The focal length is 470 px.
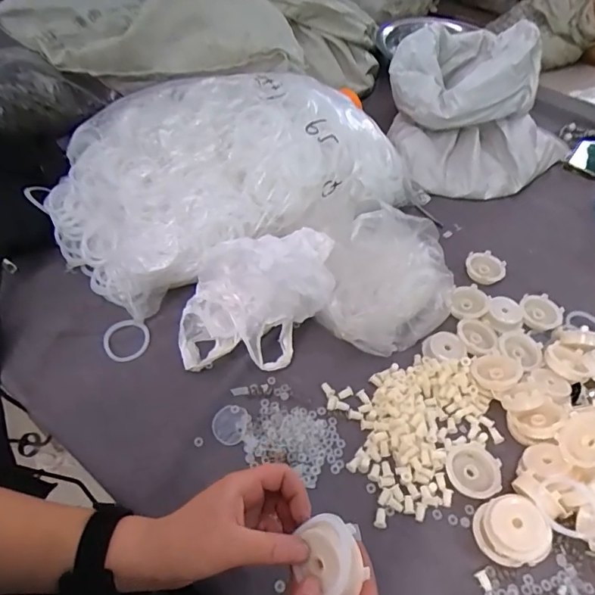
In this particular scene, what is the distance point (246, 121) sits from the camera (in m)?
0.594

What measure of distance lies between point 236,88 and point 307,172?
0.146 meters

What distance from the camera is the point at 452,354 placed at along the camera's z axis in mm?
560

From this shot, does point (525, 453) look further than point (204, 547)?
Yes

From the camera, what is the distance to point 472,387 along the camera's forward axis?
21.03 inches

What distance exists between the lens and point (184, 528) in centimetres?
32.0

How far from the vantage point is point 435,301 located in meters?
0.582

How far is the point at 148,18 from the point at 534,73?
0.605 m

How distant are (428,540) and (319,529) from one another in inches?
6.93

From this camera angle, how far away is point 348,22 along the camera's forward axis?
0.887 metres

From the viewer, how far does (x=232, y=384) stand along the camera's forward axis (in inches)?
20.86

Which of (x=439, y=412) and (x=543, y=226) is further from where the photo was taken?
(x=543, y=226)

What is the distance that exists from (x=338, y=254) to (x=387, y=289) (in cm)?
6.9

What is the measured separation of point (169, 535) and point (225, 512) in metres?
0.040

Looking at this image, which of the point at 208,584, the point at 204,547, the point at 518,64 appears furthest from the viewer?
the point at 518,64

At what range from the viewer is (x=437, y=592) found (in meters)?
0.413

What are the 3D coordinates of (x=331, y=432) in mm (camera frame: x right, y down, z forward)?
(37, 145, 501)

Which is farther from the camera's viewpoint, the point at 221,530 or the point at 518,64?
the point at 518,64

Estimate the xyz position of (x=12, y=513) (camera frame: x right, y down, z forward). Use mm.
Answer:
(-198, 150, 326)

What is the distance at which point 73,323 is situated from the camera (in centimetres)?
56.6

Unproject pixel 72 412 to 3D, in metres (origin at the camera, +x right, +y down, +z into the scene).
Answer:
(-0.242, 0.124, 0.502)

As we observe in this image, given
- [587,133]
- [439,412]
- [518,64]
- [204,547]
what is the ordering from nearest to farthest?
[204,547], [439,412], [518,64], [587,133]

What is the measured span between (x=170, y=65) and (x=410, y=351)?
571 millimetres
